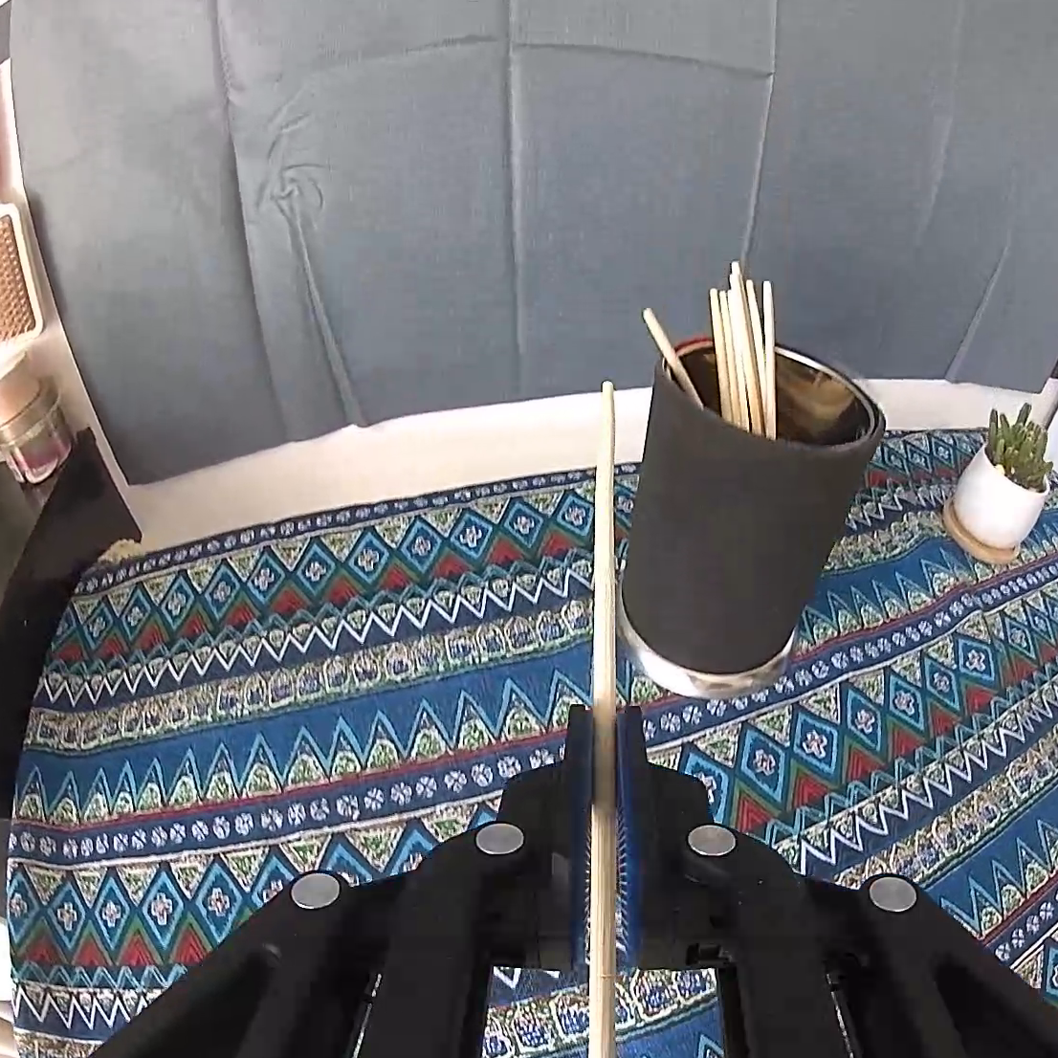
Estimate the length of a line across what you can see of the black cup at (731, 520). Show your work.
True size ≈ 9.9 cm
Endpoints: (634, 504), (838, 538)
Size in the image = √((838 − 634)² + (538 − 504)²) = 207 px
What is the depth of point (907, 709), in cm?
32.2
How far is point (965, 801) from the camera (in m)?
0.279
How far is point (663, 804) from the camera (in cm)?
8.2
